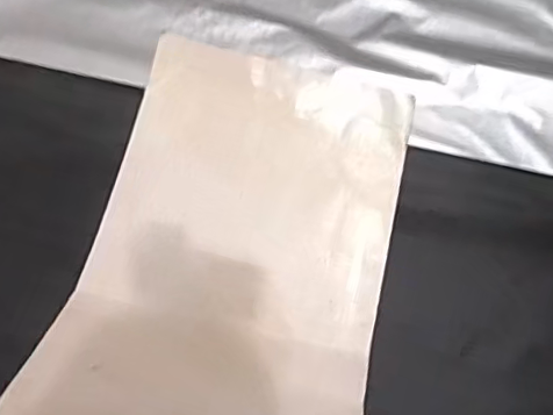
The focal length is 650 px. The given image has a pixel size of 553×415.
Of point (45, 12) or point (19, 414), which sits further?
point (45, 12)

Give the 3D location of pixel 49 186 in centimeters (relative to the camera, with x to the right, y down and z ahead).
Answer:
(-23.7, -2.1, 67.0)

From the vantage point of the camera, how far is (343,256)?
683 mm

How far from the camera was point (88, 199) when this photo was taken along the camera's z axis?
2.243 feet

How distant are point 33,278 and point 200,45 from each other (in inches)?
12.29

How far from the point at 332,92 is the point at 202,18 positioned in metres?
0.20

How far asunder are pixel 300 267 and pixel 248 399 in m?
0.16

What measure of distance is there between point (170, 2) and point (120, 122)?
0.18 m

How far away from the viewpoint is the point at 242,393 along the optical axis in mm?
586

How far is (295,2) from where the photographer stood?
0.83 m

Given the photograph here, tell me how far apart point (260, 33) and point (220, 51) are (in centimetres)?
8.9

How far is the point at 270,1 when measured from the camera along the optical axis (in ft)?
2.72

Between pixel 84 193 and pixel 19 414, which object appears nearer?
pixel 19 414

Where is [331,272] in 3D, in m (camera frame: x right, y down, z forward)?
(0.056, 0.068, 0.678)

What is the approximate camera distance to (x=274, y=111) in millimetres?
735

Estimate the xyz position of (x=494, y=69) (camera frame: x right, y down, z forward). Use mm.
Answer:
(262, -166, 810)

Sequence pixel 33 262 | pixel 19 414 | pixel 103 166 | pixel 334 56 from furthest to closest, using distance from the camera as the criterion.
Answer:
pixel 334 56, pixel 103 166, pixel 33 262, pixel 19 414

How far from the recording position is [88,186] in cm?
68.7

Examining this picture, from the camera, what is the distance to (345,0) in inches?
32.73

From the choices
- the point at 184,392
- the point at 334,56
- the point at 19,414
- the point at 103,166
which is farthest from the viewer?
the point at 334,56

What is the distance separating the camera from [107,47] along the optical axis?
0.81m

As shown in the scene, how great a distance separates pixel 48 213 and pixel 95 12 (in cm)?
29.5

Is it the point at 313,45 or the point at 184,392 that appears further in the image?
the point at 313,45
